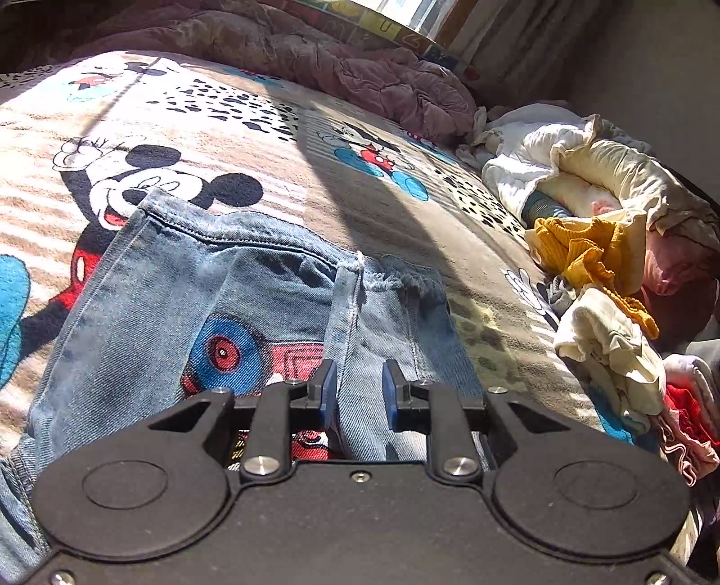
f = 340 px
Operator: The spot at pixel column 253, row 76 or the spot at pixel column 353, row 352: which one is nearer the camera? Use a full sentence.
Robot: Weighing the spot at pixel column 253, row 76 against the spot at pixel column 353, row 352 for camera distance, the nearer is the spot at pixel column 353, row 352.
Operator: Measure how much further back the spot at pixel column 402, row 20 is relative to the spot at pixel column 454, row 373. Use a full sentence.
Robot: The offset in depth of the spot at pixel column 402, row 20 relative to the spot at pixel column 454, row 373 is 99.5 cm.
Operator: need distance the spot at pixel column 402, row 20 to the spot at pixel column 477, row 366
Use a full sentence.
Robot: A straight line from the spot at pixel column 402, row 20 to the spot at pixel column 477, row 366 would be 166.4 cm long.
Operator: please estimate depth for the spot at pixel column 279, row 228
Use a full sentence.
Robot: The range from the camera to the spot at pixel column 279, row 228 is 24.7 cm.
Operator: what is distance of the spot at pixel column 527, row 270 to the camera
Use a full sentence.
Robot: The range from the camera to the spot at pixel column 527, row 270 is 54.3 cm.
Operator: From where this photo was taken, how far away is the spot at pixel column 477, row 366? Use a full sentence.
Robot: The z-distance from the camera to the spot at pixel column 477, row 366 is 27.7 cm.
